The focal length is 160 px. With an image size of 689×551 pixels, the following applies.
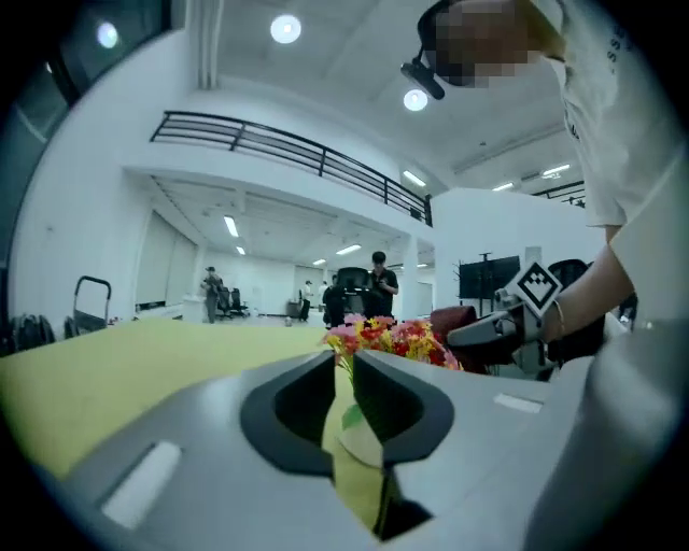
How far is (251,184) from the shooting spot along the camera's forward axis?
1964 millimetres

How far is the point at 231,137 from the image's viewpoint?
73.08 inches

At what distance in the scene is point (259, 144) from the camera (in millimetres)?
2111

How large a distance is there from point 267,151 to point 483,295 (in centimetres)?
442.4

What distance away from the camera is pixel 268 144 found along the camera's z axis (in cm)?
213.4

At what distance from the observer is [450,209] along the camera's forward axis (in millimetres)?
3416

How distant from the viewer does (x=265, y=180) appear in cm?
200.3

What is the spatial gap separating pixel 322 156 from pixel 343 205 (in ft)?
3.531

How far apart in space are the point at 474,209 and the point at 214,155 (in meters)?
4.891

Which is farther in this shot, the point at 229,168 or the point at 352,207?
the point at 352,207

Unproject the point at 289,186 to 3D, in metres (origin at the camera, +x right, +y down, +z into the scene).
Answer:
(-0.796, -1.260, 2.174)

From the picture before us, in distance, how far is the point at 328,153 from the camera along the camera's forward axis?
279.1 centimetres

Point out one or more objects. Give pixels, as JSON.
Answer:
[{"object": "flowers", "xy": [388, 339]}]

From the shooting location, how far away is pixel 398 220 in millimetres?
3221

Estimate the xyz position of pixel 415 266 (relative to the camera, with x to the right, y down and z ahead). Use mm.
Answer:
(1575, -121, 3381)

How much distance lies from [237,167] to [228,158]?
203 mm
